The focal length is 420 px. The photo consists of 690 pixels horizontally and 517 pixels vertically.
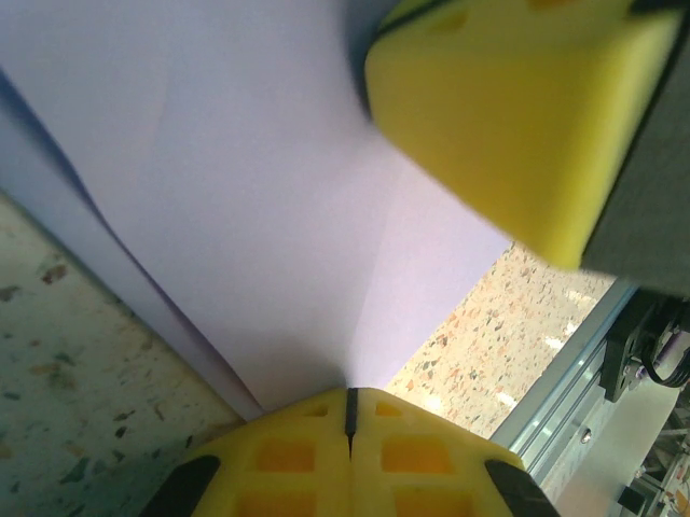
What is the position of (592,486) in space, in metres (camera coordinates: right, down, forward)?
(0.233, 0.215, 0.391)

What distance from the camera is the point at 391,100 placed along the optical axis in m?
0.063

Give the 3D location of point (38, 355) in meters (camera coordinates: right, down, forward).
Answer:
(-0.037, 0.012, 0.050)

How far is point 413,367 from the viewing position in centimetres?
10.9

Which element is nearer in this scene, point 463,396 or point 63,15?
point 63,15

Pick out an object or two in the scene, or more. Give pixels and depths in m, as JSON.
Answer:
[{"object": "sheet", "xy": [270, 215], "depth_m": 0.066}, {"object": "rail", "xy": [573, 400], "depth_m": 0.234}]

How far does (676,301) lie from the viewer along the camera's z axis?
271 millimetres

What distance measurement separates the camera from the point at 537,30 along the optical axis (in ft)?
0.137

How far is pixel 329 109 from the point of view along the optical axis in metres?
0.067

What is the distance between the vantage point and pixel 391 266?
0.294 ft

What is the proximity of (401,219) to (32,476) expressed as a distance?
0.072m

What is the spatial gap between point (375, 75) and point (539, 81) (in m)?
0.027

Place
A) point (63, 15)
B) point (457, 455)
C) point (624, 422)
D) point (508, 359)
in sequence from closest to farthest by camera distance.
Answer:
point (63, 15)
point (457, 455)
point (508, 359)
point (624, 422)

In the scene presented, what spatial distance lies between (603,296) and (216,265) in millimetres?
211

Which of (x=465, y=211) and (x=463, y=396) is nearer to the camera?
(x=465, y=211)

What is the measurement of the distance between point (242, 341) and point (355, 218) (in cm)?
3.0

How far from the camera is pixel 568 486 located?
0.303 m

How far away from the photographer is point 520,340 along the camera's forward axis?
152 mm
